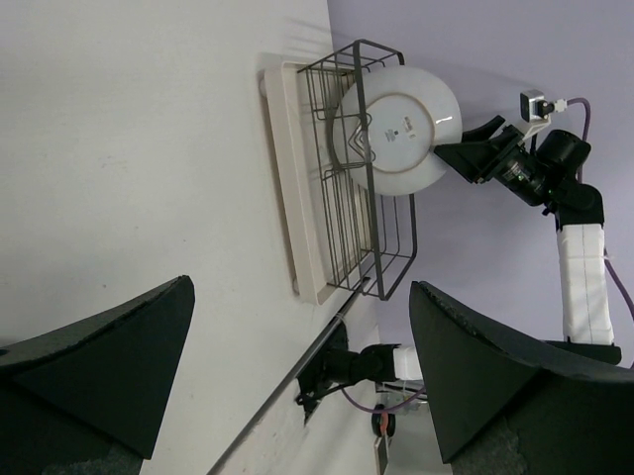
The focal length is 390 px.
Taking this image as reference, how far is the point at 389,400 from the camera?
3.529 feet

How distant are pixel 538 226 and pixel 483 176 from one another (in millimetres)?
256

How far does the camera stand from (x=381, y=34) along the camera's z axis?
771 millimetres

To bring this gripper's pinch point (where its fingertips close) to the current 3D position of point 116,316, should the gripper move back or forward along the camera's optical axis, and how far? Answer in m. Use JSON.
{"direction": "back", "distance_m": 0.048}

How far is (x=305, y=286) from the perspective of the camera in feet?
2.080

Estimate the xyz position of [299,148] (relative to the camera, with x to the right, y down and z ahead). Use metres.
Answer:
(-0.025, -0.142, 0.606)

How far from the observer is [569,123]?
2.256 ft

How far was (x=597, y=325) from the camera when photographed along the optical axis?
545 millimetres

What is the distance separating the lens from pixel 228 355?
0.509 metres

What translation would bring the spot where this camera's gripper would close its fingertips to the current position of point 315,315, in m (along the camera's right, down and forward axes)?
(0.006, 0.124, 0.582)

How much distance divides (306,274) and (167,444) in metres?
0.303

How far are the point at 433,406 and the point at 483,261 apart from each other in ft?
2.617

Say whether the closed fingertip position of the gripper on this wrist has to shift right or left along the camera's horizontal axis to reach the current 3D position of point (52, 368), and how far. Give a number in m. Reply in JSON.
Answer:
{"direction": "left", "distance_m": 0.043}

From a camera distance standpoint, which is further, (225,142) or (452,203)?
(452,203)

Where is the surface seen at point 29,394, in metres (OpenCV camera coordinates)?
(-0.049, 0.027, 0.066)

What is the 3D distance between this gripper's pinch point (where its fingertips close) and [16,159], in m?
0.271

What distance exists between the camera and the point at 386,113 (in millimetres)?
643

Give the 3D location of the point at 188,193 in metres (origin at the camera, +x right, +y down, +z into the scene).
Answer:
(-0.145, -0.053, 0.443)

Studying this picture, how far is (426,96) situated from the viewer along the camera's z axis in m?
0.630

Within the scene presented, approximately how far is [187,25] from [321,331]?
554 millimetres

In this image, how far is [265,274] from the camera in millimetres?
583

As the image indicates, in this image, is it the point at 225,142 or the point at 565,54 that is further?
the point at 565,54

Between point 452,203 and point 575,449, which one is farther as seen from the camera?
point 452,203

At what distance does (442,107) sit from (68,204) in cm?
54.8

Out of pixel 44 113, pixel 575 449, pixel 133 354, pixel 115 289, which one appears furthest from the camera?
pixel 115 289

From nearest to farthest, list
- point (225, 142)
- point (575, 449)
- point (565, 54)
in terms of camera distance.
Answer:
point (575, 449) → point (225, 142) → point (565, 54)

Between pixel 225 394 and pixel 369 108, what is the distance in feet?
1.598
